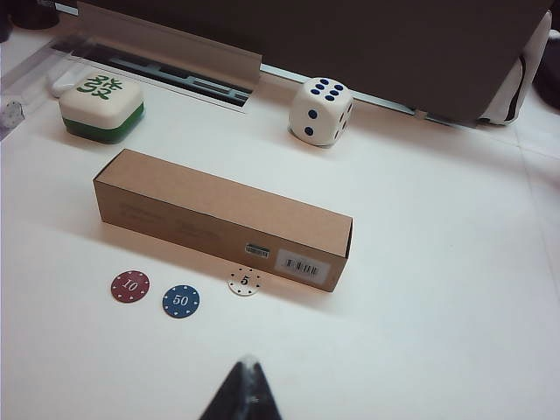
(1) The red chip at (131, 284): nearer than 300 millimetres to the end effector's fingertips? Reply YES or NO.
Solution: NO
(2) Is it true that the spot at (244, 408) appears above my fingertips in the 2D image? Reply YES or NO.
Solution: NO.
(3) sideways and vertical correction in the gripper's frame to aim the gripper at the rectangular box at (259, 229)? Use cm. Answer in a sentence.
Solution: The alignment correction needed for the rectangular box at (259, 229) in the gripper's frame is 2.5 centimetres left and 16.4 centimetres down.
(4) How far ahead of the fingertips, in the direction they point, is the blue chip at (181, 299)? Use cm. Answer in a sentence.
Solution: The gripper's remaining advance to be level with the blue chip at (181, 299) is 25.3 centimetres.
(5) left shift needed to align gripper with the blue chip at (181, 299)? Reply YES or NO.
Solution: YES
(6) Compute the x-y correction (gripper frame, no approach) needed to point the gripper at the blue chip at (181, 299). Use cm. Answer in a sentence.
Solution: The alignment correction needed for the blue chip at (181, 299) in the gripper's frame is 10.9 centimetres left and 22.8 centimetres down.
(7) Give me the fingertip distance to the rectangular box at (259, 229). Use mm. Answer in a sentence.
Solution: The rectangular box at (259, 229) is located 338 millimetres from the end effector's fingertips.
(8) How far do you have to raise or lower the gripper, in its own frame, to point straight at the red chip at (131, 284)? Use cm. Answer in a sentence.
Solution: For the arm to point straight at the red chip at (131, 284), its up/down shift in gripper coordinates is 21.6 centimetres down.
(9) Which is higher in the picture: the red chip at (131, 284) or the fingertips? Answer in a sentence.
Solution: The red chip at (131, 284) is higher in the picture.
